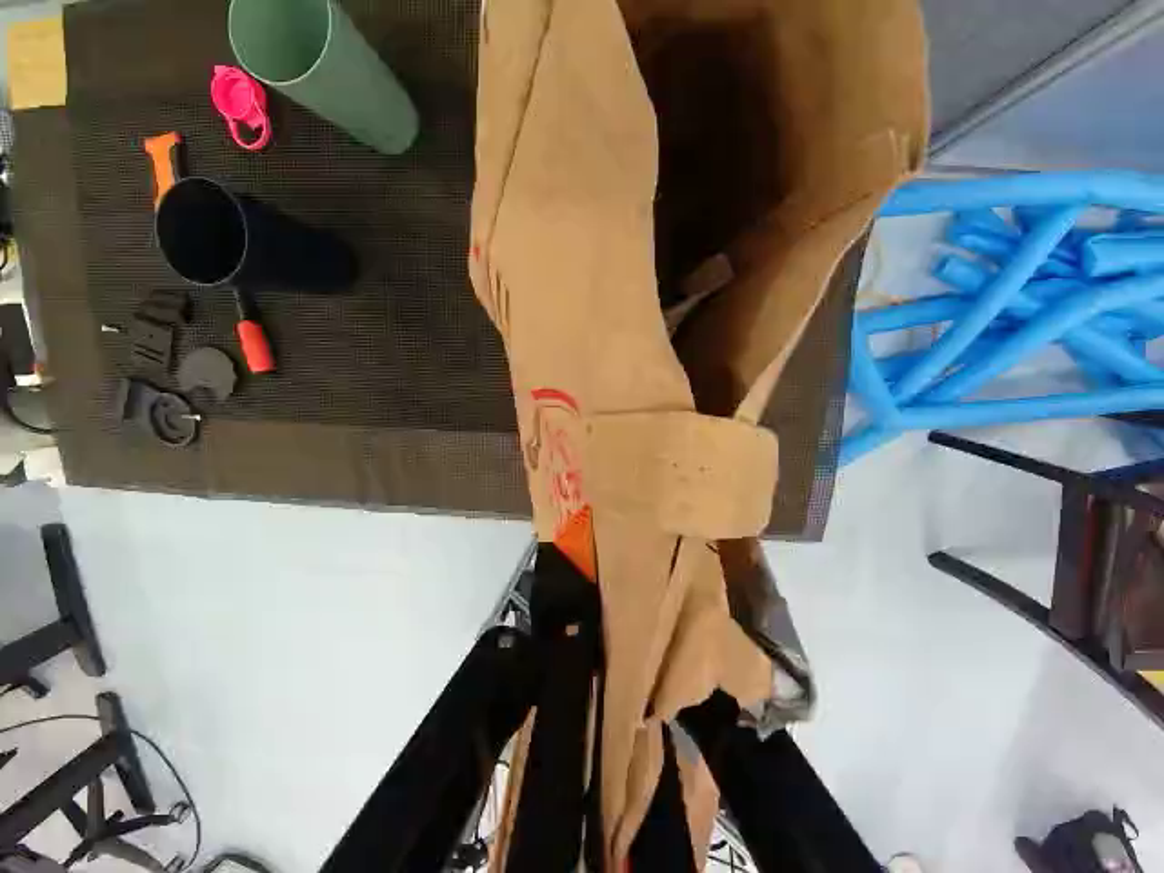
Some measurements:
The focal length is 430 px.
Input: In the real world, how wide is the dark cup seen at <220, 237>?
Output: ~0.077 meters
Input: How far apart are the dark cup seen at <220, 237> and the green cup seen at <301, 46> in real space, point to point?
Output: ~0.186 meters
